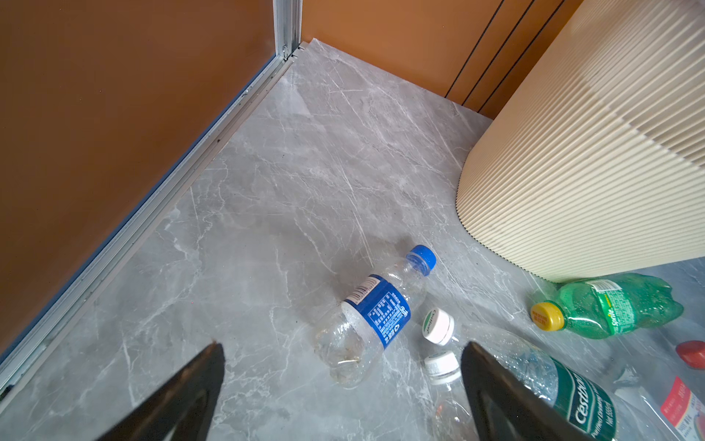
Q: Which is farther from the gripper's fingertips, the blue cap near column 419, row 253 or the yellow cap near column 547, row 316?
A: The yellow cap
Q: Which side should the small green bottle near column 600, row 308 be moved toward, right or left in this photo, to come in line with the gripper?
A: Left
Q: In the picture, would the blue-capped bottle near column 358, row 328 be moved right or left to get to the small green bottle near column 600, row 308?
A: Right
